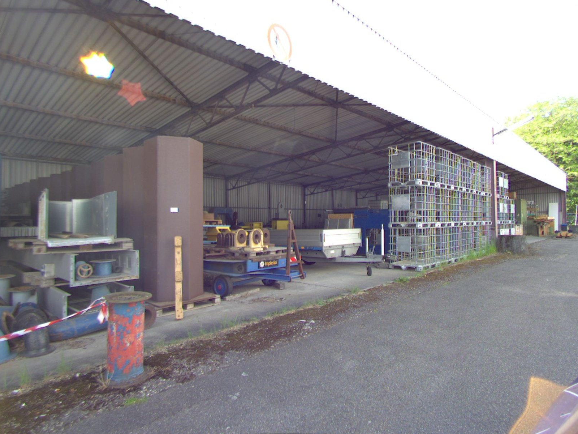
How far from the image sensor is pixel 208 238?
902 cm

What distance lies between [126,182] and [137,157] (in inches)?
18.5

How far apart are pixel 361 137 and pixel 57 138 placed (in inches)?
479

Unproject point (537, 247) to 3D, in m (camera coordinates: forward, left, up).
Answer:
(17.11, -11.81, -1.40)

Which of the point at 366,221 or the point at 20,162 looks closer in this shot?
the point at 366,221

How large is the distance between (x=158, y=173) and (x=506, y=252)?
14351 mm

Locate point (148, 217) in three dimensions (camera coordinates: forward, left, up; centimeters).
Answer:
(578, 227, 0)

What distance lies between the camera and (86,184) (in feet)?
27.4

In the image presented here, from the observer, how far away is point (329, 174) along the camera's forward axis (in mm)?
25637

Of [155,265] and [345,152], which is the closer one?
[155,265]

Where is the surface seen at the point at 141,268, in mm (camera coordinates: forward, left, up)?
(6133, 2517, -845)

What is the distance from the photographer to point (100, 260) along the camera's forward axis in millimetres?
4971

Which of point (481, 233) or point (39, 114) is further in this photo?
point (481, 233)

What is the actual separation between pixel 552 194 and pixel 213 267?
40382 millimetres

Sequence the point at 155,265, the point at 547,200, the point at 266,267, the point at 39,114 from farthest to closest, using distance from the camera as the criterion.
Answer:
1. the point at 547,200
2. the point at 39,114
3. the point at 266,267
4. the point at 155,265

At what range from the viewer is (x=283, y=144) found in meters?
16.9

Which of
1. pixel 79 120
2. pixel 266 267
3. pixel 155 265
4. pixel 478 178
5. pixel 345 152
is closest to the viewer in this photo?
pixel 155 265

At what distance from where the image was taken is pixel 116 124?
483 inches

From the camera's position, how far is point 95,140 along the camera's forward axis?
14.1 m

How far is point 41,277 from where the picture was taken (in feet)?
16.6

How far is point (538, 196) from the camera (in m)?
36.6

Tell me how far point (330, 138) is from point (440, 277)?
30.6ft

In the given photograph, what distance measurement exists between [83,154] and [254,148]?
24.8 feet
